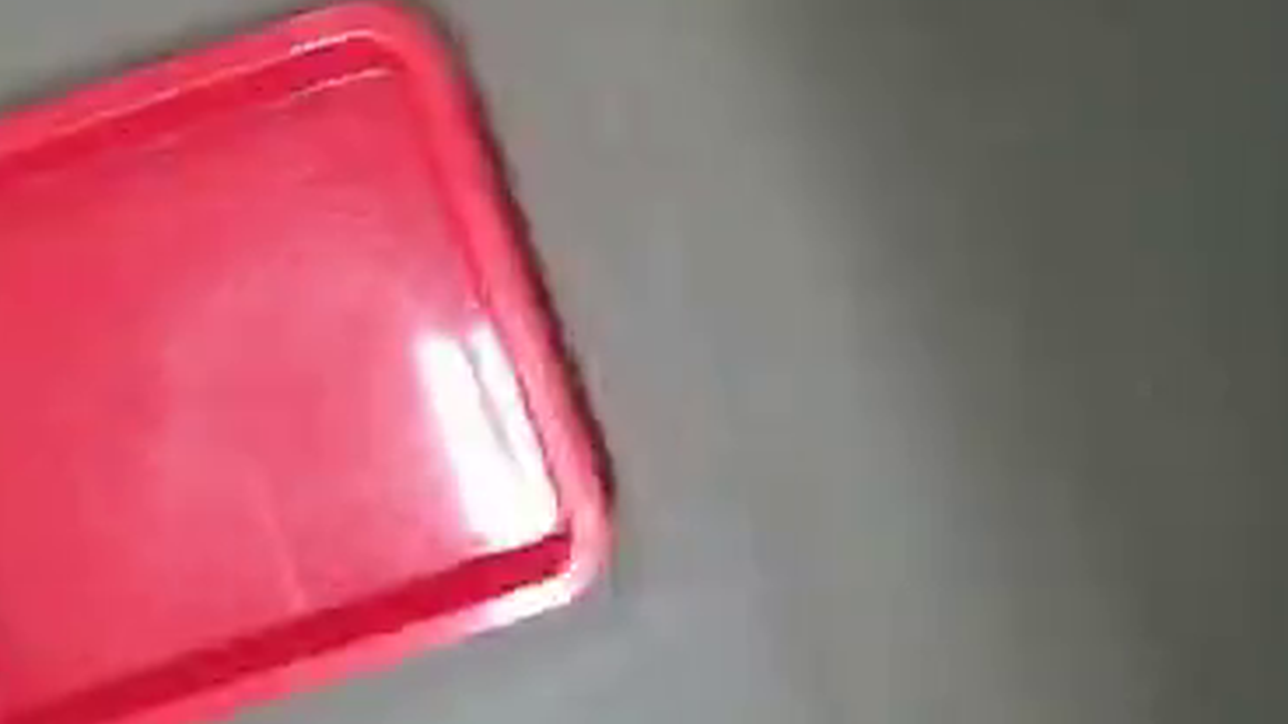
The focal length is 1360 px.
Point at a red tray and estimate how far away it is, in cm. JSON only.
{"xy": [152, 407], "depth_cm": 58.1}
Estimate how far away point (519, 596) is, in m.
0.574
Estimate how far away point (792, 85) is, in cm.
57.1
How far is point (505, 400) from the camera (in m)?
0.588
